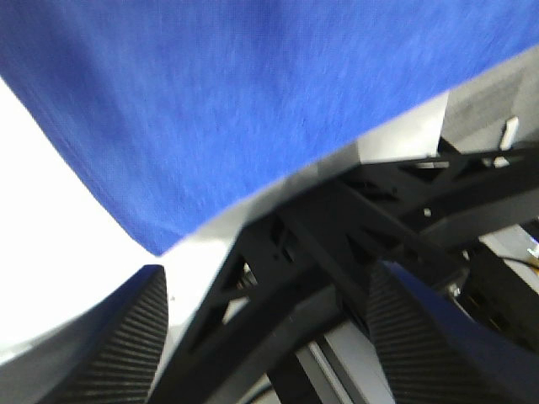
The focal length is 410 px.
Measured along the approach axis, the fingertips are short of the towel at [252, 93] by 0.065 metres.
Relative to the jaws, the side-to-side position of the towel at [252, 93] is 0.005 metres left.
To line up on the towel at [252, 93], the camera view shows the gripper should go up.
